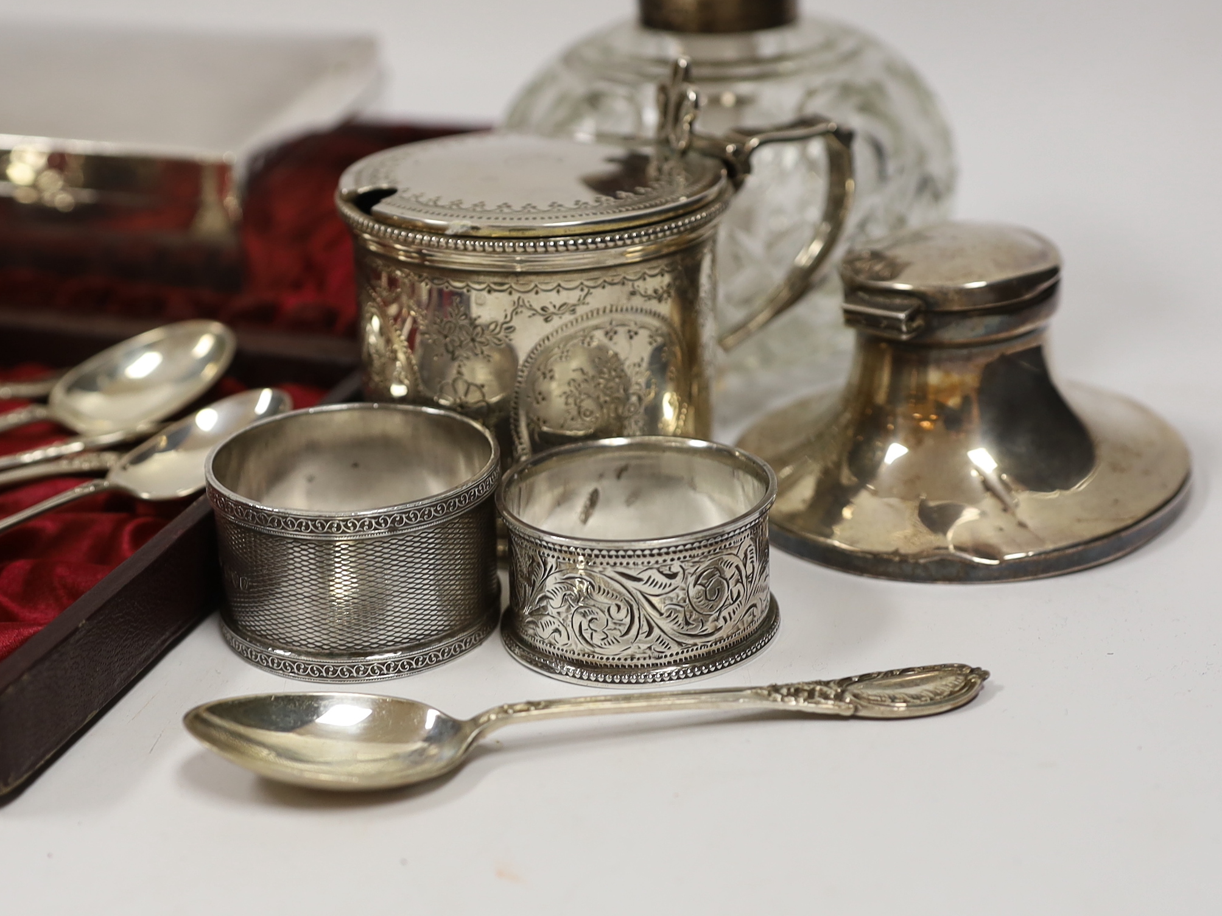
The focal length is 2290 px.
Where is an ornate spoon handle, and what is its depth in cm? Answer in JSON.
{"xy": [783, 697], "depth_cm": 33.3}
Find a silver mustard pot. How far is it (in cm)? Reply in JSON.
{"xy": [564, 272], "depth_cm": 35.5}
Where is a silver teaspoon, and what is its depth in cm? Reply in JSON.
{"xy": [447, 742], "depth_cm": 32.8}
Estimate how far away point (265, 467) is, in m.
0.379
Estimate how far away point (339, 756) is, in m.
0.325
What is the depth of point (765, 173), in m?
0.423
